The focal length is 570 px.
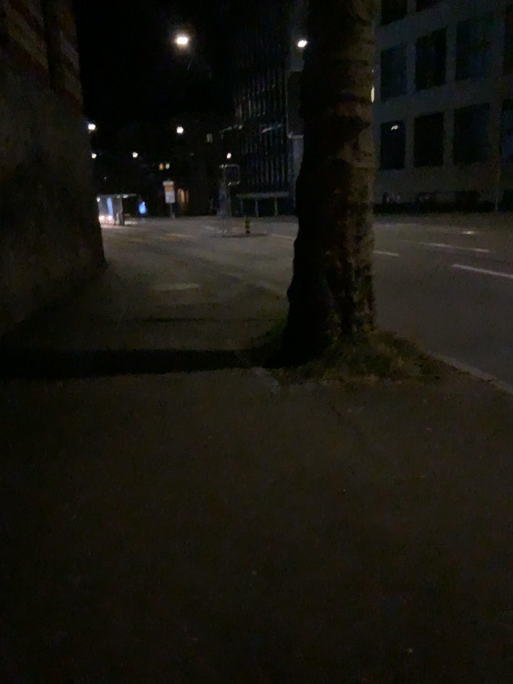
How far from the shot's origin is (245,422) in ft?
12.6

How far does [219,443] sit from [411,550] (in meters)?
1.41

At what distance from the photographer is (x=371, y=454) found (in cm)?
336

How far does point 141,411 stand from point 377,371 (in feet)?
6.17

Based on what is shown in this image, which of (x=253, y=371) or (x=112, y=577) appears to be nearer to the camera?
(x=112, y=577)

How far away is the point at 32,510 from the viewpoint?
282 cm

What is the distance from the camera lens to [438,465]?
3.24 metres

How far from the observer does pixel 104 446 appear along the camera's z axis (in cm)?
351

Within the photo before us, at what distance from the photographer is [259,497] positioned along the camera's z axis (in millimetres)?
2918

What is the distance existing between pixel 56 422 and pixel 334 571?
2337 millimetres

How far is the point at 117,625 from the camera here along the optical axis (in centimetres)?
206

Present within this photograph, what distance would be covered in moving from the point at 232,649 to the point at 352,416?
2122mm

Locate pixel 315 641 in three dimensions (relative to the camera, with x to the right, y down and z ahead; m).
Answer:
(0.21, 1.06, 1.97)

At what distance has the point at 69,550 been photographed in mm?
2490

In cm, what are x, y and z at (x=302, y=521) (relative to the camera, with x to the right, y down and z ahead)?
(22, 88, 270)

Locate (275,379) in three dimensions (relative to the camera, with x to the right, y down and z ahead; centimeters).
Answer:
(16, 36, 461)

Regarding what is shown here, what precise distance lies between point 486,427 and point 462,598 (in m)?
1.78

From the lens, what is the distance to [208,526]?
266cm

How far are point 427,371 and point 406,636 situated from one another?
2936 mm
